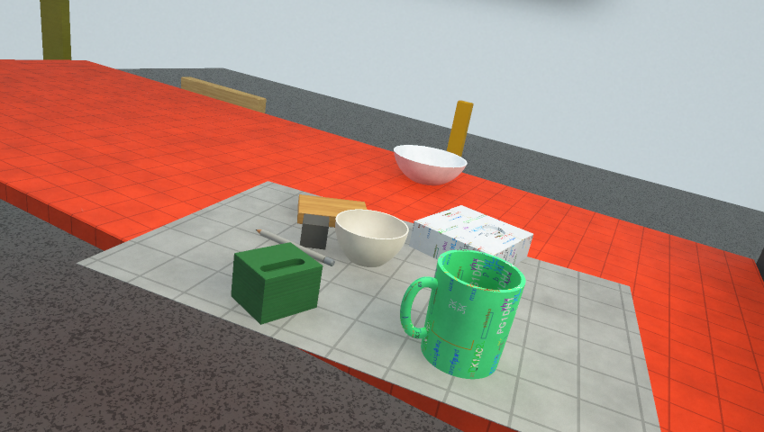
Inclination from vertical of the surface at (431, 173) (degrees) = 27
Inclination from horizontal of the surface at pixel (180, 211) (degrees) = 0
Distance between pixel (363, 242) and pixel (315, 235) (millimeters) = 81
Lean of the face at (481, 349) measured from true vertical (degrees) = 2
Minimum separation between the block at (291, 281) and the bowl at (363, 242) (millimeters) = 81
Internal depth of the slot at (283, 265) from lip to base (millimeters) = 7
